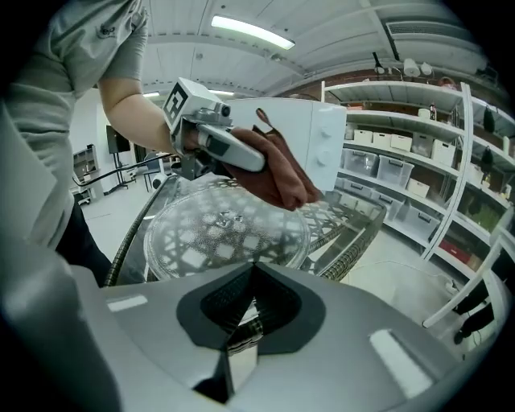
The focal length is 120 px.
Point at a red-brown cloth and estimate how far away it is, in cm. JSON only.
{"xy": [283, 185], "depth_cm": 13.1}
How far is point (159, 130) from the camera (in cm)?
16.2
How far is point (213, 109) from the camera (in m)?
0.163
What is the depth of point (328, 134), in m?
0.262
